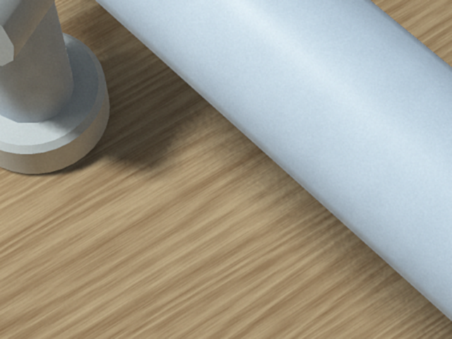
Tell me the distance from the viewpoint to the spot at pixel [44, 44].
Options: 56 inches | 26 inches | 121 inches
26 inches
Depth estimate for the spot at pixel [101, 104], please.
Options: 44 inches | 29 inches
29 inches
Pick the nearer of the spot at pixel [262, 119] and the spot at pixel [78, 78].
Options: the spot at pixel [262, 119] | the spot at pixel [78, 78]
the spot at pixel [262, 119]
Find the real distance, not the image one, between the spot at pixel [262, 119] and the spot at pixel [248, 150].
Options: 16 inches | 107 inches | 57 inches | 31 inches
16 inches
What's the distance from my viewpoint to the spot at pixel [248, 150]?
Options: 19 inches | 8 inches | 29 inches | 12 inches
29 inches
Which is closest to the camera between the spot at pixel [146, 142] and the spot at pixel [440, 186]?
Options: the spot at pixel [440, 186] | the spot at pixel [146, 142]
the spot at pixel [440, 186]
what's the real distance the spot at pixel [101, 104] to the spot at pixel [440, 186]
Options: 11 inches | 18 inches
18 inches
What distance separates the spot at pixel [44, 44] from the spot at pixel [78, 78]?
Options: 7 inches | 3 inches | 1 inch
3 inches
